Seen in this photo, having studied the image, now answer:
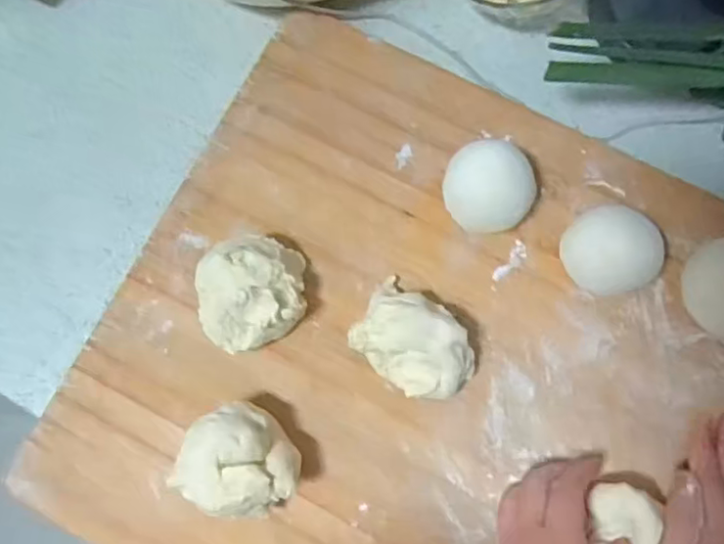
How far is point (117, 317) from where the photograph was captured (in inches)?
17.17

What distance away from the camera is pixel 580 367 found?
417 mm

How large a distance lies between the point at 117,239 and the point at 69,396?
120mm

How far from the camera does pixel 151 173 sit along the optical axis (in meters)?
0.482

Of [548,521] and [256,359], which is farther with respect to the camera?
[256,359]

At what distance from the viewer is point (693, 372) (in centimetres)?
41.6

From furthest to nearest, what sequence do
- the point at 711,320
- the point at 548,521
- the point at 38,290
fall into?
the point at 38,290 > the point at 711,320 > the point at 548,521

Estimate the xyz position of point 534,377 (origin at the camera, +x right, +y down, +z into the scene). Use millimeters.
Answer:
(116, 71, 417)

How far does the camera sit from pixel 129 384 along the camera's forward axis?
1.392 ft

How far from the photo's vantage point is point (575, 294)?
42.6cm

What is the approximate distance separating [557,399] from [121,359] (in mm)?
298

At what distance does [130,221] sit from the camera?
473mm

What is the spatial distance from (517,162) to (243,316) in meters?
0.204

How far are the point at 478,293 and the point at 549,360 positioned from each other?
6.5 centimetres

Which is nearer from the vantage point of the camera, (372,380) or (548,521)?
(548,521)

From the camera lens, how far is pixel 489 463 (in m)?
0.409

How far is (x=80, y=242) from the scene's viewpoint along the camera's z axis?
0.469m

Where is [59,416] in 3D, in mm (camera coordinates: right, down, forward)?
(-208, 99, 424)

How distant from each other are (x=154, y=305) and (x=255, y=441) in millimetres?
130

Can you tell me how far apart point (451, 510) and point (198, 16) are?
0.415 meters

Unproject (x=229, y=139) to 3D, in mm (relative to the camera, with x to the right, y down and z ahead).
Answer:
(-98, -98, 458)

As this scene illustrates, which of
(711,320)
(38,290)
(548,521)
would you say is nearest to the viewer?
(548,521)
